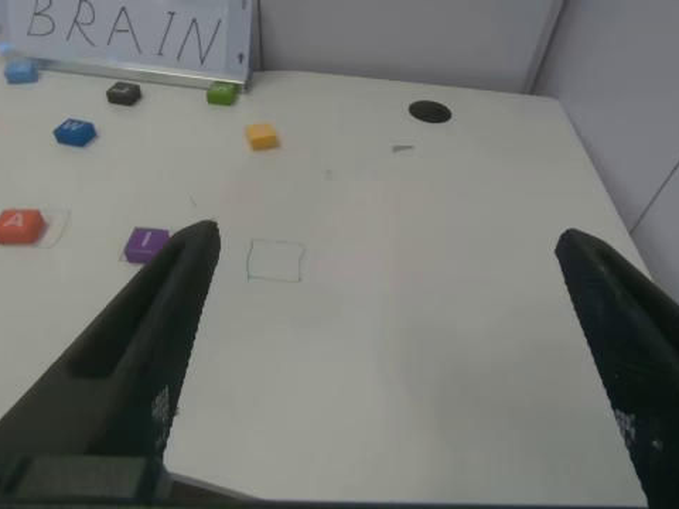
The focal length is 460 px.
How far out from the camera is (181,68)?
0.622 metres

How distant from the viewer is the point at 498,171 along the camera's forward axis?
53.7 cm

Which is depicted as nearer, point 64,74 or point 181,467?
point 181,467

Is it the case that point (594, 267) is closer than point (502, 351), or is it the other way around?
point (594, 267)

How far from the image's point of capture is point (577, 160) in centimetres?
56.5

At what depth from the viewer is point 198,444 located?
0.300 m

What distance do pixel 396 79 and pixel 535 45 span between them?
205 mm

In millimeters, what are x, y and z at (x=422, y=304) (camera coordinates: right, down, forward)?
(71, 43, 392)

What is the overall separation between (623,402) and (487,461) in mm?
242

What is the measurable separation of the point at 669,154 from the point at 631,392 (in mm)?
473

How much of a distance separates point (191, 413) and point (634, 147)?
52.5cm

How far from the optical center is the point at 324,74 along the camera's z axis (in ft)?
2.295

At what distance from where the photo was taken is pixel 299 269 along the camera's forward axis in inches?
16.22

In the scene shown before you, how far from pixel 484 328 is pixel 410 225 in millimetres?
132

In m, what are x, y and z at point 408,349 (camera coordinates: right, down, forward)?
(0.054, 0.075, 0.361)

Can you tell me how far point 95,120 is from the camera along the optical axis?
0.556 meters

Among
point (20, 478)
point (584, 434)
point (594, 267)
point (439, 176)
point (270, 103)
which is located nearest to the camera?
point (20, 478)

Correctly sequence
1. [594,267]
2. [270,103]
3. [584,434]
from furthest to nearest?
[270,103], [584,434], [594,267]

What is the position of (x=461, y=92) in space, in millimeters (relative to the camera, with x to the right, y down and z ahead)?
(180, -238, 671)

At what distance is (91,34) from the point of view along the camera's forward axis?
620 mm

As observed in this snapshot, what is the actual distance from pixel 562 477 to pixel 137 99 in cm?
60.9

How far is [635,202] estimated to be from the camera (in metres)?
0.496

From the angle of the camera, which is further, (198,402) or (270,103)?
(270,103)
